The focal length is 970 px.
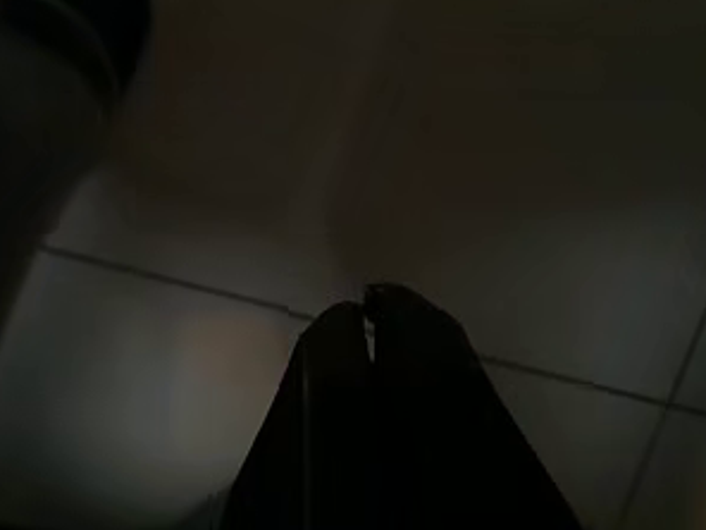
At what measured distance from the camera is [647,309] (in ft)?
2.254

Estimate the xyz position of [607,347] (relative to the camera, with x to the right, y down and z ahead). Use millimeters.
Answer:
(176, 55, 692)

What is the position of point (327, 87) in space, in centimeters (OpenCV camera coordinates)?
(-1.6, -11.1, 59.3)

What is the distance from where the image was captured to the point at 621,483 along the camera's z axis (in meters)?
0.733

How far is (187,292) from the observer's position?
0.621m

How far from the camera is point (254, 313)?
63.5cm

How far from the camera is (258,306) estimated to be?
633 millimetres

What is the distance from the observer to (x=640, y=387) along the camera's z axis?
708 millimetres

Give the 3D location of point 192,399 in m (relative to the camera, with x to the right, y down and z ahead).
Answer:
(-0.108, 0.088, 0.647)

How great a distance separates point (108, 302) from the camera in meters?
0.615

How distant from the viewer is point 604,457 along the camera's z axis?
2.369 ft

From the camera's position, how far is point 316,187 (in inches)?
24.15
